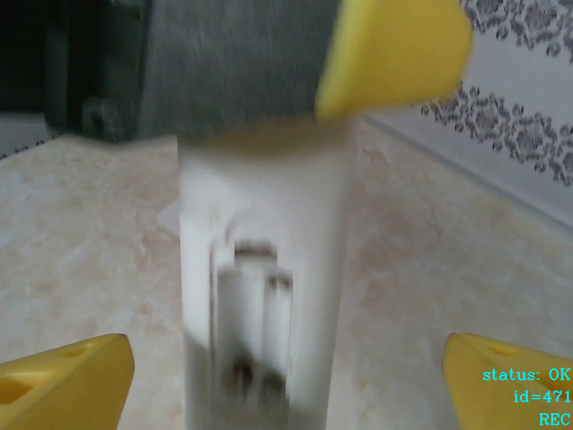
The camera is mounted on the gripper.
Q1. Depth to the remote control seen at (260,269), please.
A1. about 0.095m

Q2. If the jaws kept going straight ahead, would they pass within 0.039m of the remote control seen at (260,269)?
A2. yes

